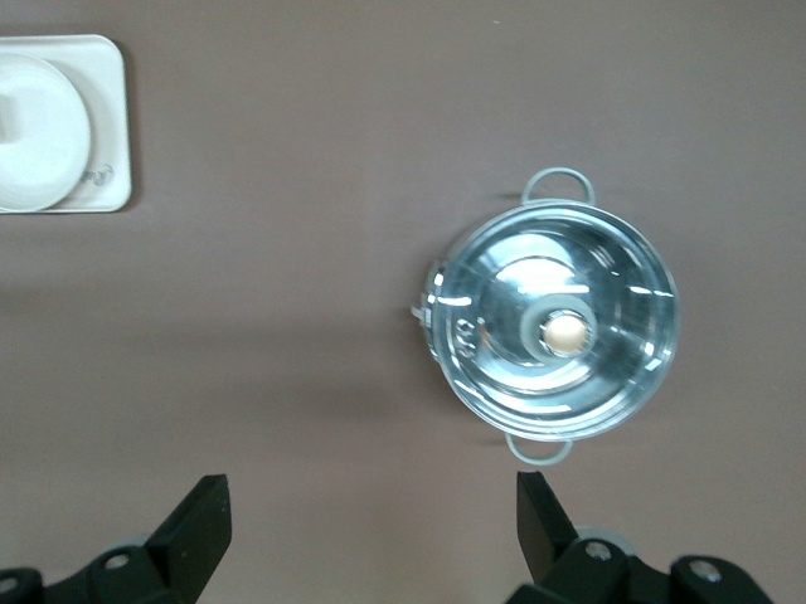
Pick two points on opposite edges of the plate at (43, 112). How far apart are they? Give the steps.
Real size: about 18.6 cm
Edges: (45, 61), (45, 208)
Apparent size = 208 - 61 = 147 px
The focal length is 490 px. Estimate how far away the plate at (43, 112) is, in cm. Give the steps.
Depth = focal length * real size / apparent size = 490 * 18.6 / 147 = 62.0 cm
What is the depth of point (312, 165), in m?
0.621
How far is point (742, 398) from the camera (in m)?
0.616
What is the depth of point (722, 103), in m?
0.579
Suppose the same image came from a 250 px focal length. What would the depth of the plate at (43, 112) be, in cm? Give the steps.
Depth = focal length * real size / apparent size = 250 * 18.6 / 147 = 31.6 cm
